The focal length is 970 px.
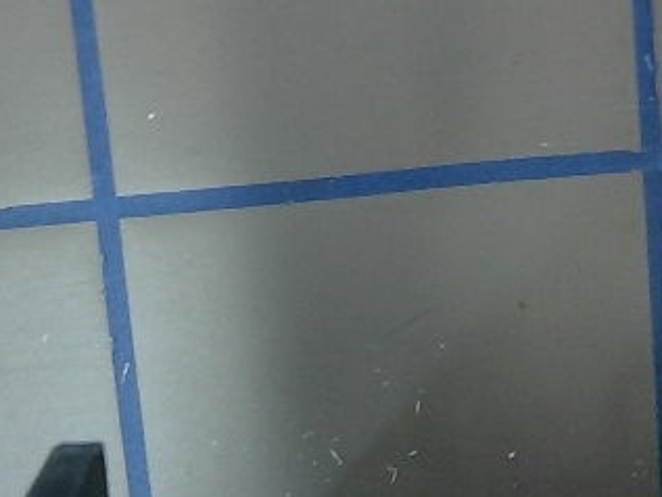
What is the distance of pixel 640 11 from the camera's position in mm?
419

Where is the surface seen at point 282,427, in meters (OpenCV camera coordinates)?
(-0.021, 0.079, 0.433)

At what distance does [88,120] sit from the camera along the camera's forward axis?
0.42m

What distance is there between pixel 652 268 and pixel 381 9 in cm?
16.6

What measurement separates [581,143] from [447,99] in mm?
62

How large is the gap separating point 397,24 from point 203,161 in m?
0.10

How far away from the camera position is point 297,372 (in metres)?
0.43

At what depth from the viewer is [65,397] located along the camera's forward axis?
0.43 m

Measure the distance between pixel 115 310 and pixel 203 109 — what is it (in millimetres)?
96

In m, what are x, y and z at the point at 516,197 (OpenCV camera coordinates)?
(0.082, -0.023, 0.426)

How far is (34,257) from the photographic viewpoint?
0.42m

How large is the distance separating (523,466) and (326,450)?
8.8 centimetres

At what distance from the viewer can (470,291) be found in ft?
1.41

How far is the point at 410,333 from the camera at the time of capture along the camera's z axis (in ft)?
1.41

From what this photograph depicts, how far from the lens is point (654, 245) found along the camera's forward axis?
43.1cm

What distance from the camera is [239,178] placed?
1.382 feet

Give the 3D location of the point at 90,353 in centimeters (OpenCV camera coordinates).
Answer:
(-10.6, 4.6, 42.7)

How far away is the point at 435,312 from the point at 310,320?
5.6 cm
